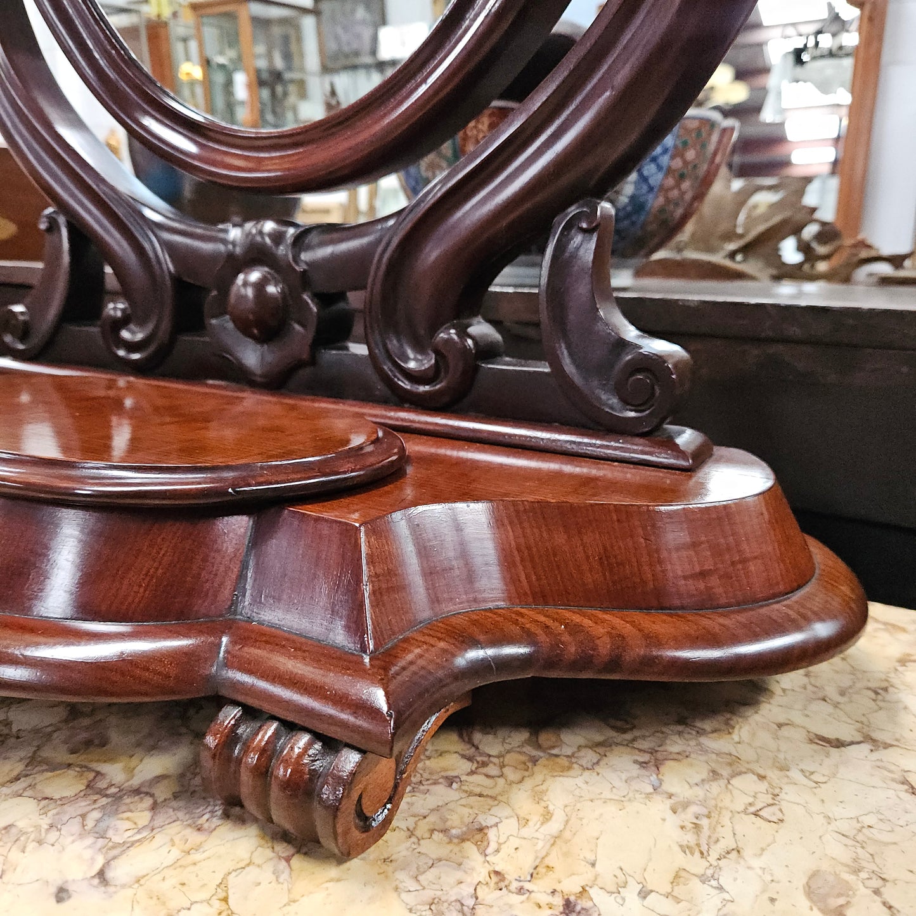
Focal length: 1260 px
Input: Before I go further, how long is the patterned ceramic vase? Tell me briefly.
Output: 0.290 metres.
